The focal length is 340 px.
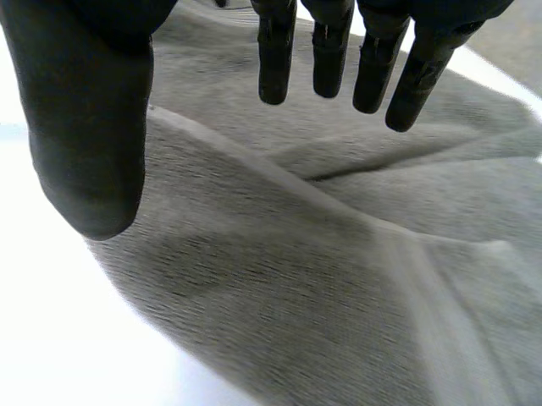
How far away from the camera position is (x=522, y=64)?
2.068 ft

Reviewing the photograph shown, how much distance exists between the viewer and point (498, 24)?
0.67m

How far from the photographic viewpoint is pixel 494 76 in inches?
24.35

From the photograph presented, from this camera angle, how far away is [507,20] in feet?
2.15

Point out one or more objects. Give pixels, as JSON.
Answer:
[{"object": "fold ridge", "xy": [340, 210]}]
